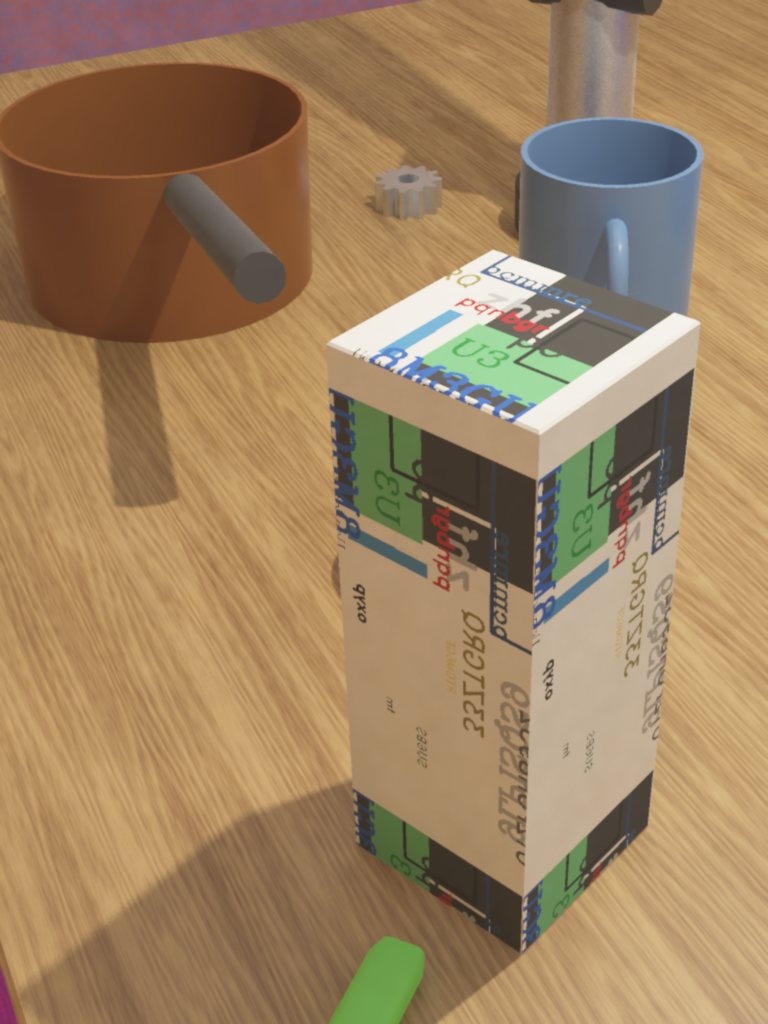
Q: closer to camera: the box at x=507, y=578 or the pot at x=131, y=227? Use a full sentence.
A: Between the box at x=507, y=578 and the pot at x=131, y=227, the lens is nearest to the box.
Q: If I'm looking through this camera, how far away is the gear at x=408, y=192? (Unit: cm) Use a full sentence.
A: The depth of the gear at x=408, y=192 is 92.1 cm.
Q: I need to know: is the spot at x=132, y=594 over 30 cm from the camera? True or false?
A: true
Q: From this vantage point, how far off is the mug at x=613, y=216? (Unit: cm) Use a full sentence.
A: The camera sees the mug at x=613, y=216 at a depth of 70.6 cm.
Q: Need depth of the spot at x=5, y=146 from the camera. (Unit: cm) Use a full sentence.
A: Looking through the camera, the spot at x=5, y=146 is about 82.8 cm away.
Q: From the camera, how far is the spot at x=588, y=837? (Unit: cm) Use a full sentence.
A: The distance from the camera to the spot at x=588, y=837 is 48.4 cm.
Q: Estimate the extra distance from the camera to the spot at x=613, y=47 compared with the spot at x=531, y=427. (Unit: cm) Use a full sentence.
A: In this image, the spot at x=613, y=47 is behind the spot at x=531, y=427 by roughly 45.5 cm.
